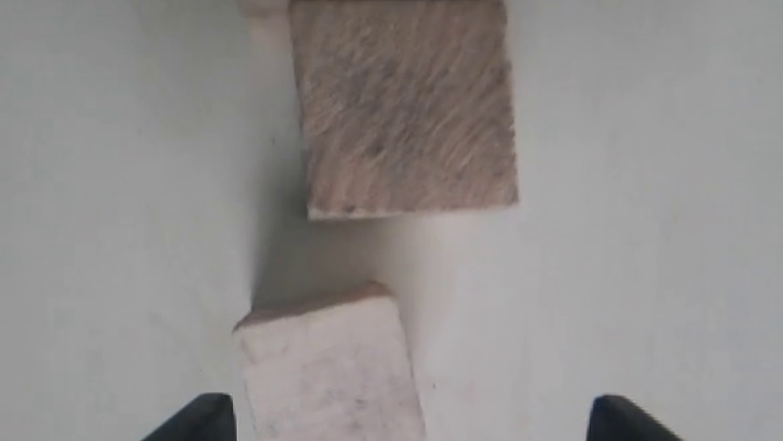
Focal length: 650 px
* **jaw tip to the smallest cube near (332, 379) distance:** 2.9 centimetres.
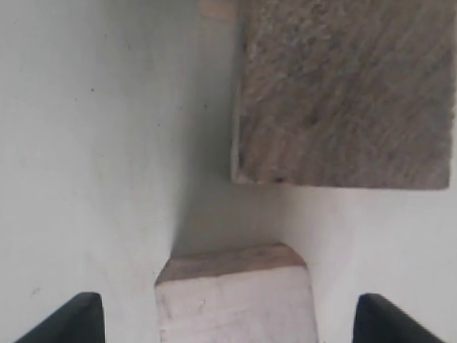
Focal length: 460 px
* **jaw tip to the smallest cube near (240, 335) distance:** 1.5 centimetres.
